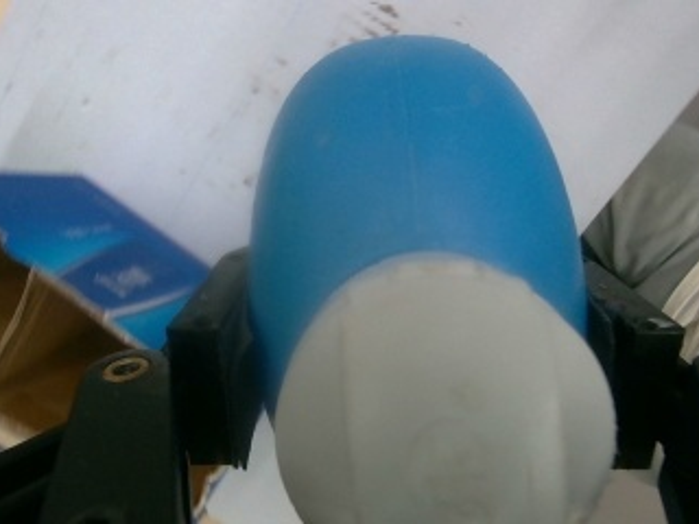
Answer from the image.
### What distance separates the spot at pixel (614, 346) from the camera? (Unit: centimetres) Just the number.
7.6

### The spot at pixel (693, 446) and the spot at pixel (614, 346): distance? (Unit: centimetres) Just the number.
1.7

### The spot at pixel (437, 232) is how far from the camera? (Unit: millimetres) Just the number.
68

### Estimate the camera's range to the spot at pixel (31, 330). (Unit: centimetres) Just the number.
29.9

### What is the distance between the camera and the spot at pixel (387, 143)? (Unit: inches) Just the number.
3.0

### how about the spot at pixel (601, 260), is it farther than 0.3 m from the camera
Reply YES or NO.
YES.

